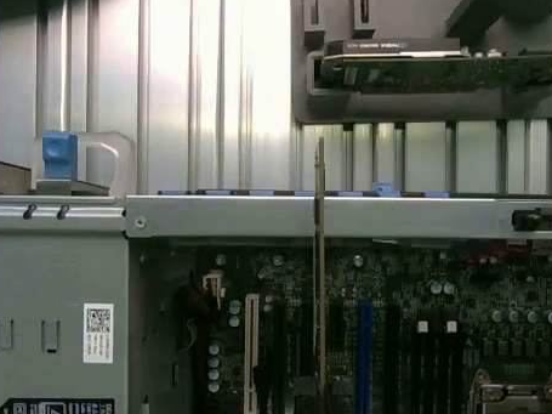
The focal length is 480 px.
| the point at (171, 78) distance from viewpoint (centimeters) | 38 |
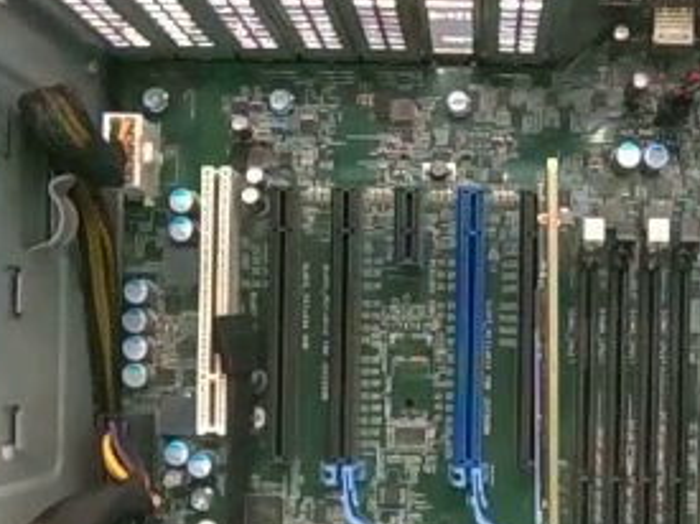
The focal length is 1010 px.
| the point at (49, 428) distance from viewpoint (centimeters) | 31 |
